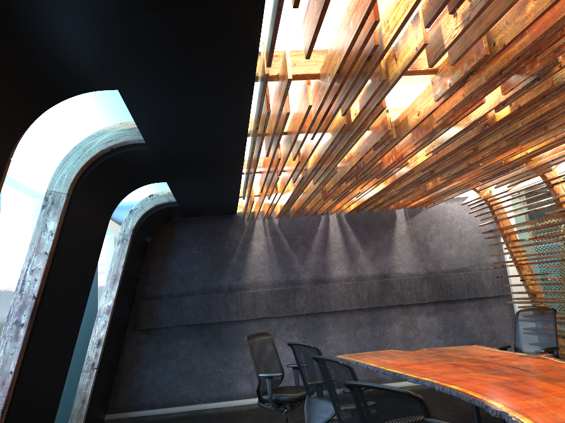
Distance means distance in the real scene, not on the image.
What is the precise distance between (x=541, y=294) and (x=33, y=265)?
703 cm

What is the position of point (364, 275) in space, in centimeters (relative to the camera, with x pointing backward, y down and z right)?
(-988, 110, 143)

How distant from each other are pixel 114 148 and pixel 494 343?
7728 millimetres

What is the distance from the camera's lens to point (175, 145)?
4.92 metres

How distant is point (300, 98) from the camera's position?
4.10 meters

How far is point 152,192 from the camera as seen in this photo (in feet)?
32.1

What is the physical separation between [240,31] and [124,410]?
788 cm

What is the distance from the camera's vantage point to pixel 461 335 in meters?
9.89

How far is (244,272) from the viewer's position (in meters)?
9.68

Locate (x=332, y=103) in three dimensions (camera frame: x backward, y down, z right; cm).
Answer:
(-371, -73, 34)

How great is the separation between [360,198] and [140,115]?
4801 mm

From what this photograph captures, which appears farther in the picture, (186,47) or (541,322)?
(541,322)

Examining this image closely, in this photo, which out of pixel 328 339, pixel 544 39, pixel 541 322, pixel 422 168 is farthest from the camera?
pixel 328 339

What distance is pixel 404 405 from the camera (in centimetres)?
277

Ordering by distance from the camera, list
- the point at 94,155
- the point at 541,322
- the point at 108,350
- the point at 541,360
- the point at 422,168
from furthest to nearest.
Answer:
the point at 108,350 > the point at 541,322 > the point at 422,168 > the point at 541,360 > the point at 94,155

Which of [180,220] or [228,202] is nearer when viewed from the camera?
[228,202]

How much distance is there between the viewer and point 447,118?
433 cm

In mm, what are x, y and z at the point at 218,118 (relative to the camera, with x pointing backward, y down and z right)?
(-4227, -721, -493)

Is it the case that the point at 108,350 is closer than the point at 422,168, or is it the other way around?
the point at 422,168

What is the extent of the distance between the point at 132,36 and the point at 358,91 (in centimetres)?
147

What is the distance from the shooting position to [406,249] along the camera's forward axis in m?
10.0

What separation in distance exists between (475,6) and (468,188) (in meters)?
6.00

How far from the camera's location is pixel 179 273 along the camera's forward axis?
9.57 meters
